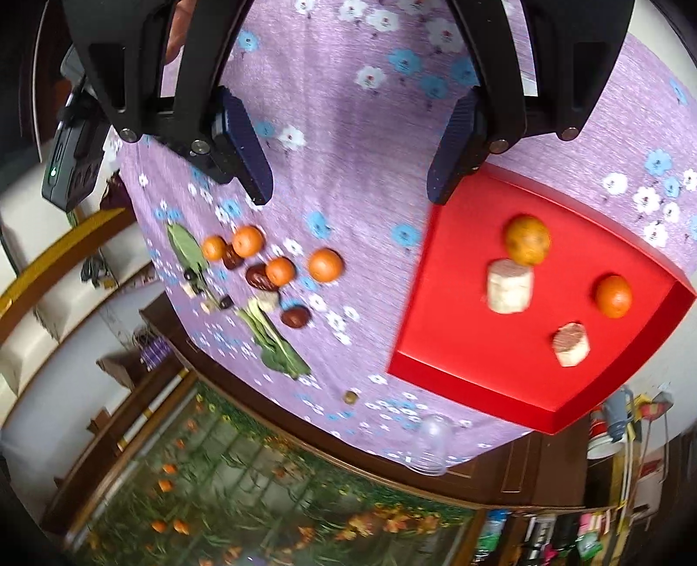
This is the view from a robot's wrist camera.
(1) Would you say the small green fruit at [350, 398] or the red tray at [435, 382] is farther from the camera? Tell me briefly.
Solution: The small green fruit, it's more distant.
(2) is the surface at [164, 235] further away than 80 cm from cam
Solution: nope
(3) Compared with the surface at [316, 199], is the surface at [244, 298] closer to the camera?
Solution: nope
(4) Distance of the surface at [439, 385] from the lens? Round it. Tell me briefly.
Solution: It's roughly 27 cm from the lens.
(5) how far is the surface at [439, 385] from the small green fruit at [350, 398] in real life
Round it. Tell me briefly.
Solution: Around 20 cm, point to point.
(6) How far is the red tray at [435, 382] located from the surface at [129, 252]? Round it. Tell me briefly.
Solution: About 167 cm.
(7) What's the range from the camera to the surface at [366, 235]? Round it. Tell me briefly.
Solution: It's roughly 23 cm from the lens.
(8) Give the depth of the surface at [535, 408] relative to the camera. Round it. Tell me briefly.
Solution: Approximately 23 cm.
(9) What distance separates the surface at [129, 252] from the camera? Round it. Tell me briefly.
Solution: Estimated at 117 cm.
